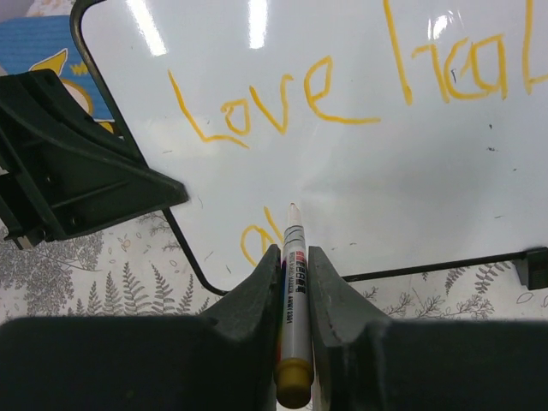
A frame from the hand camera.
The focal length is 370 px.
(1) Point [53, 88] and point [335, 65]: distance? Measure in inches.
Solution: roughly 7.3 inches
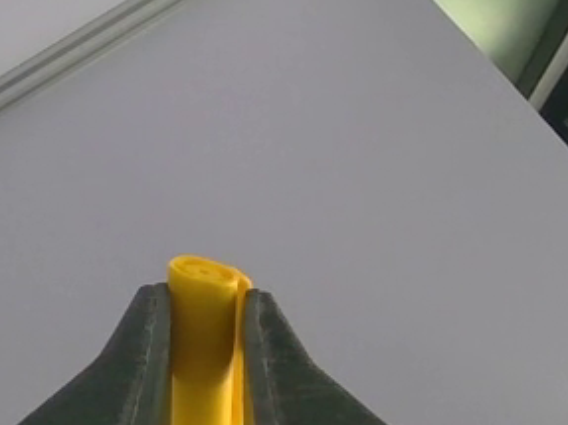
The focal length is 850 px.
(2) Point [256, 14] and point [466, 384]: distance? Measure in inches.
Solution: roughly 19.4 inches
